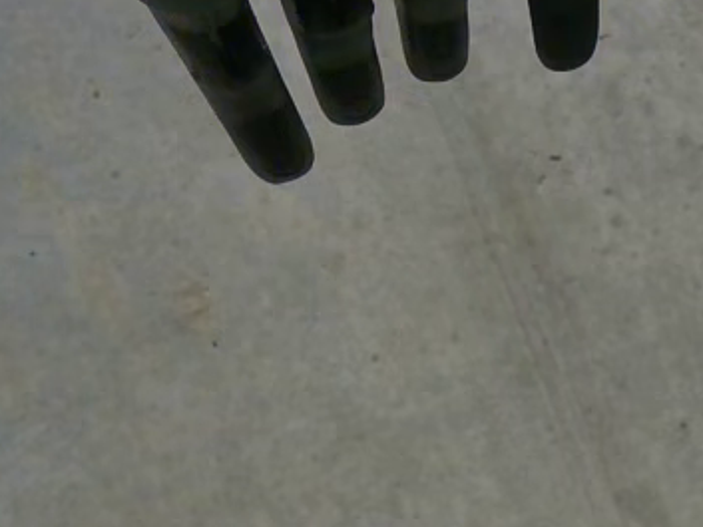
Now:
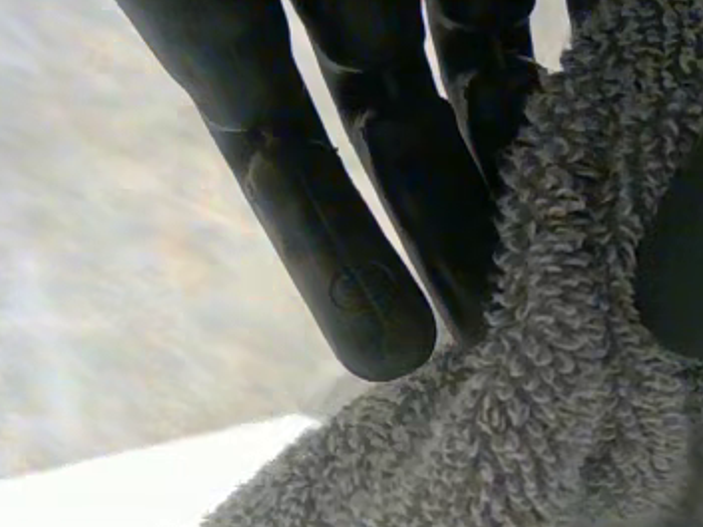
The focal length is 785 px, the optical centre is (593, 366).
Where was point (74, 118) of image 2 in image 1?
[126, 515]
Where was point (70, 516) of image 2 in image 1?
out of view
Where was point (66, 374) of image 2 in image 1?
out of view
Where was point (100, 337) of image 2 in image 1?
out of view
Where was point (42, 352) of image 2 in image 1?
out of view
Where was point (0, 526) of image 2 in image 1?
out of view
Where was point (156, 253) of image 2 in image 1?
out of view
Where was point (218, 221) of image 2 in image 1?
out of view
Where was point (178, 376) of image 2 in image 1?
out of view
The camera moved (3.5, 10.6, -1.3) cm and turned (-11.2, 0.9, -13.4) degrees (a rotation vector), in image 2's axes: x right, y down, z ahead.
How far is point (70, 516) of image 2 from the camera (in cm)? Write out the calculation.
In image 1: out of view, so can't triangulate
Depth by eye ≈ 55.7 cm
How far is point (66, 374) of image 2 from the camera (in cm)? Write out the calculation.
In image 1: out of view, so can't triangulate
Depth by eye ≈ 64.6 cm
